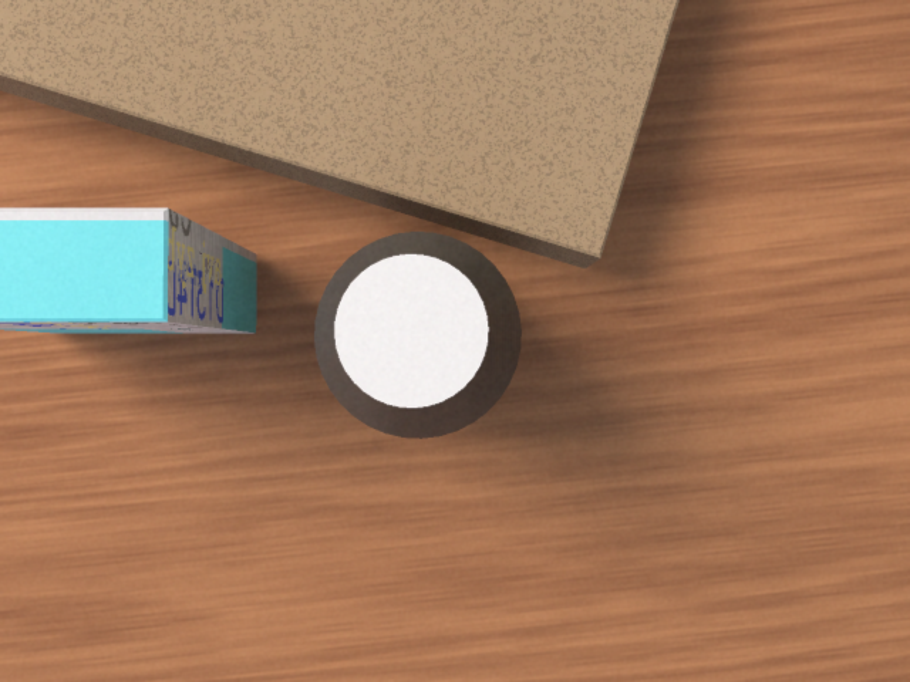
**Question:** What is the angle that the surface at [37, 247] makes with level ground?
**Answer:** roughly 0°

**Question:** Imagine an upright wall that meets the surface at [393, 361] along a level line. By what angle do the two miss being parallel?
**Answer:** roughly 90°

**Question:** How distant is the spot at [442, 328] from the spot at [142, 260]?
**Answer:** roughly 3 in

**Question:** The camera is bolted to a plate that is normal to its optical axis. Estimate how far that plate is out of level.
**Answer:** roughly 1°

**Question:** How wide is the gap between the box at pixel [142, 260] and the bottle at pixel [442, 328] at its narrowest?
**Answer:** roughly 1 in

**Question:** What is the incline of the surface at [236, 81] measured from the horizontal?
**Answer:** roughly 0°

